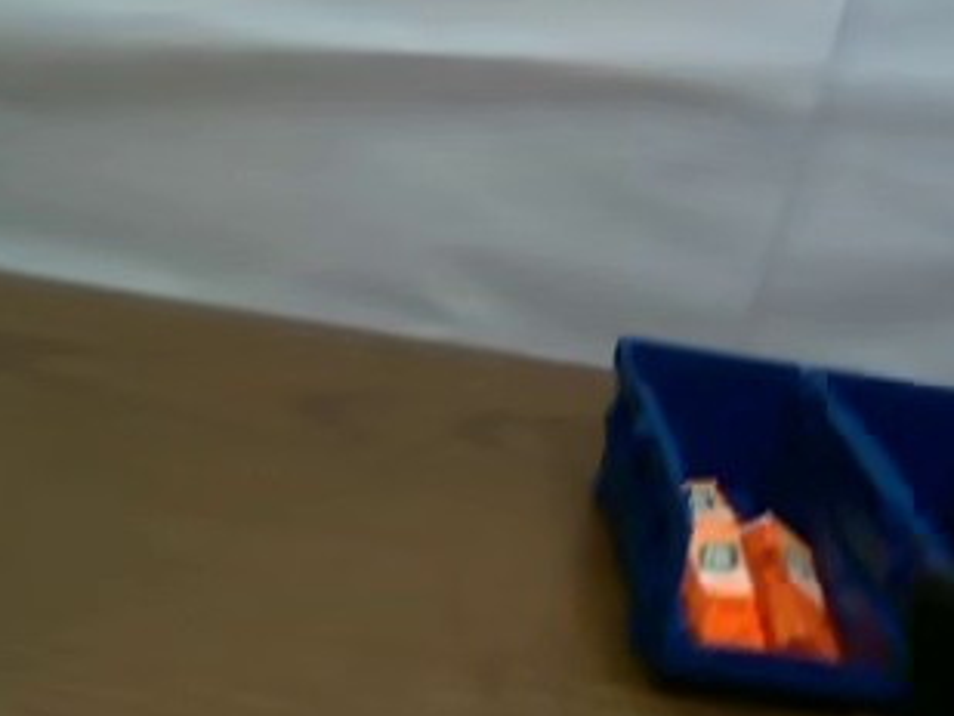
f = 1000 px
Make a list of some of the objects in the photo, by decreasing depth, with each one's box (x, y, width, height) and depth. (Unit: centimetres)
blue plastic bin: [596, 339, 315, 368], 50.3 cm
orange snack packet: [682, 481, 84, 170], 40.8 cm
orange snack packet: [741, 512, 99, 148], 40.7 cm

